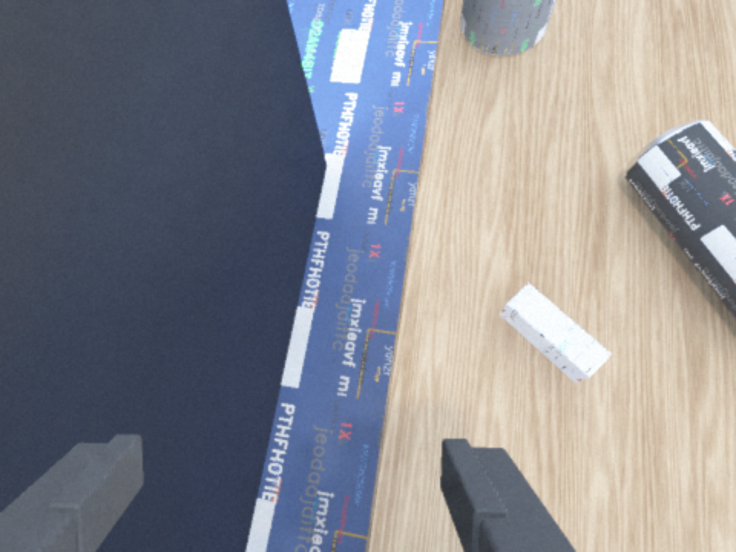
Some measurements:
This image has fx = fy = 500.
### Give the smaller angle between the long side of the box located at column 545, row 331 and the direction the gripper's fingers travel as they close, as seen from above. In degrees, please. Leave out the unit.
47

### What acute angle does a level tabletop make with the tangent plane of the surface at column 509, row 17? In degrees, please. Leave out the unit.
90

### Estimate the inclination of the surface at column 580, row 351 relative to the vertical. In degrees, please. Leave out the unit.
90

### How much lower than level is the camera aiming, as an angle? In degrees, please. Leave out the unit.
70

